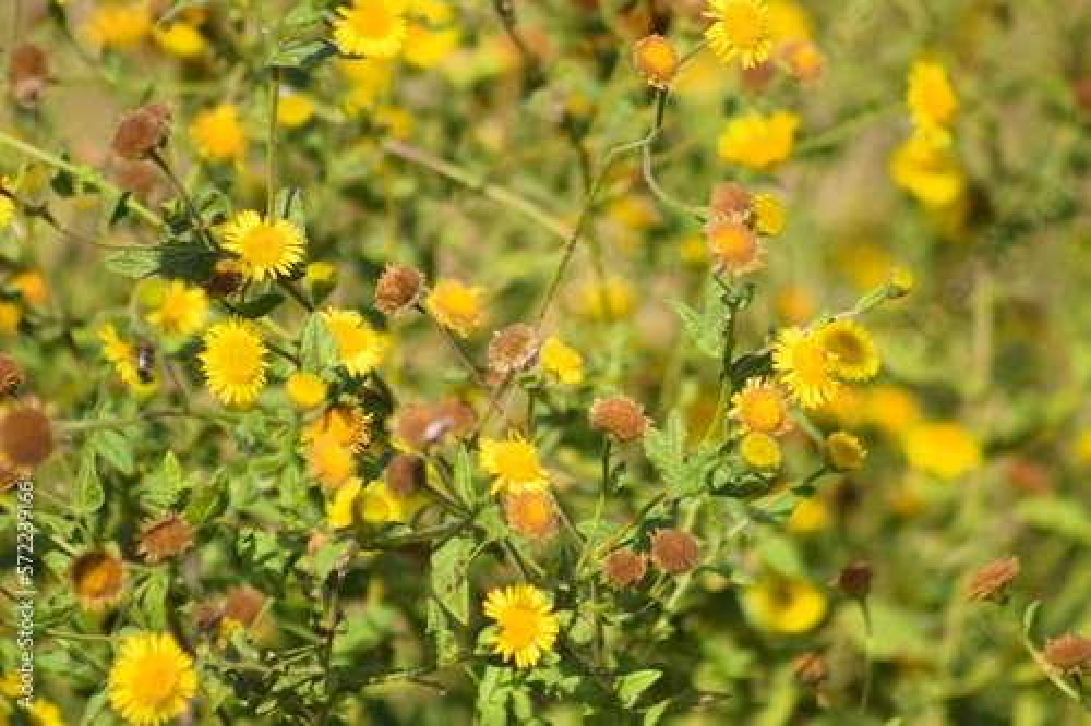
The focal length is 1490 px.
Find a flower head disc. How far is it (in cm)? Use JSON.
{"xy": [522, 624], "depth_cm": 33.8}
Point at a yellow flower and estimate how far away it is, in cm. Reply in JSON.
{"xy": [234, 360], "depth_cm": 34.6}
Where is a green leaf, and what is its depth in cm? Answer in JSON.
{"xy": [452, 574], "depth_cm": 34.2}
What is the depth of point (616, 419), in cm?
34.1
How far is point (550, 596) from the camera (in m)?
0.351
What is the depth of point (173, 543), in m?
0.333
